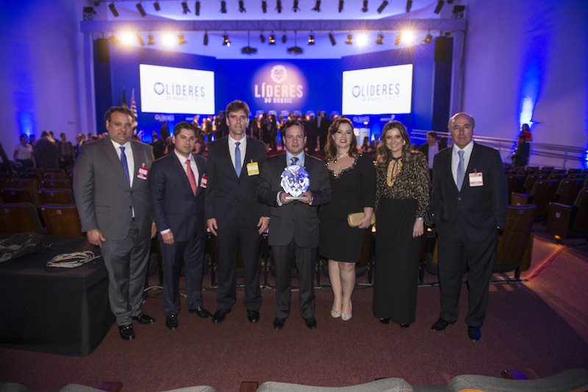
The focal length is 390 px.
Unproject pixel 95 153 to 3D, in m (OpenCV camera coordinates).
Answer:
(-1.53, -0.33, 3.02)

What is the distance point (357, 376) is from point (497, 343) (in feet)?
4.18

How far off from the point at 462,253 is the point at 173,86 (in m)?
18.1

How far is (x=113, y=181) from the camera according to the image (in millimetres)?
3059

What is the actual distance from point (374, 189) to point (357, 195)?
0.48 ft

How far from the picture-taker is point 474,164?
3092 mm

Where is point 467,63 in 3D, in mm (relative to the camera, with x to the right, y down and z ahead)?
(6984, -5330, 15711)

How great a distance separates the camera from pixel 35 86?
45.5 feet

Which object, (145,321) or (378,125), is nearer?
(145,321)

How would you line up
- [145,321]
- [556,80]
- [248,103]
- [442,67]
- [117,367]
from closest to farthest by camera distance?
1. [117,367]
2. [145,321]
3. [556,80]
4. [442,67]
5. [248,103]

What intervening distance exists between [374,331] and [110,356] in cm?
210

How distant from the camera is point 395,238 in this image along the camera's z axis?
10.7ft

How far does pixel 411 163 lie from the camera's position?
124 inches

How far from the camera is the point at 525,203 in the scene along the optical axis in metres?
4.76

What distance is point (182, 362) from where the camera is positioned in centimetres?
285

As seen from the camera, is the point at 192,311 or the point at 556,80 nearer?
the point at 192,311

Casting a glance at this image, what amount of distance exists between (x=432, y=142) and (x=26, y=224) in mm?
8002

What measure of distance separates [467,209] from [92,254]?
3.05m

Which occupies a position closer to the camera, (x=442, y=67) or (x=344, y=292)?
(x=344, y=292)

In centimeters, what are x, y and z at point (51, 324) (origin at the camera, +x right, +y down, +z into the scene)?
(-179, 95, 288)

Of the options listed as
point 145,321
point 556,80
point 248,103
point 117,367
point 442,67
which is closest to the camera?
point 117,367

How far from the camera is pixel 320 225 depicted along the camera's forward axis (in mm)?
3408

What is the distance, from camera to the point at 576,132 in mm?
10555
